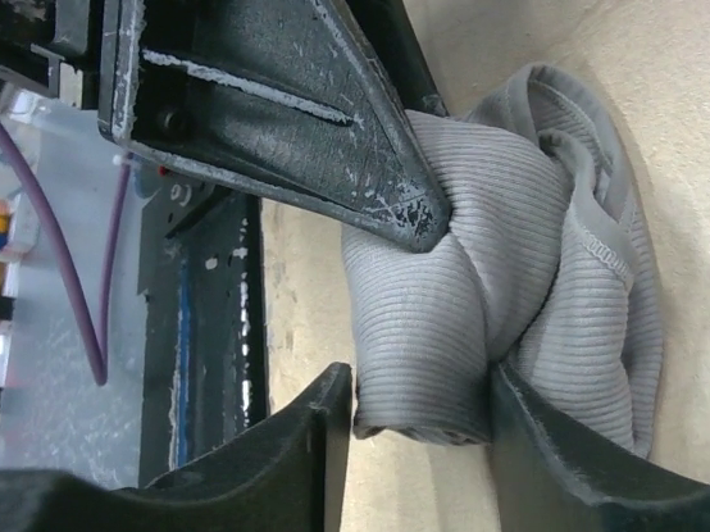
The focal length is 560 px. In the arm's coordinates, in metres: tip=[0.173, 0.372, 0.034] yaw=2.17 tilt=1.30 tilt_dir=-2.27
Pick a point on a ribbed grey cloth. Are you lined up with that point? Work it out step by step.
Ribbed grey cloth: pixel (531, 291)
Going straight down, the gripper lands at: (477, 384)
Offset right in the image ≈ 0.034 m
Offset up in the image ≈ 0.016 m
Image right, in the arm's axes = (cos(yaw), sin(yaw)) = (cos(2.17), sin(2.17)) = (-0.564, 0.826)
Image up, in the arm's axes = (-sin(yaw), cos(yaw)) = (-0.826, -0.564)
Move = offset right × image right + offset up × image up = 0.034 × (-0.564, 0.826) + 0.016 × (-0.826, -0.564) = (-0.032, 0.019) m
Goal = tip + move = (0.173, 0.372) + (-0.032, 0.019) = (0.141, 0.391) m
Distance to move = √((-0.032)² + 0.019²) = 0.037 m
Lined up (within 0.02 m)? 0.037 ≥ 0.02, so no
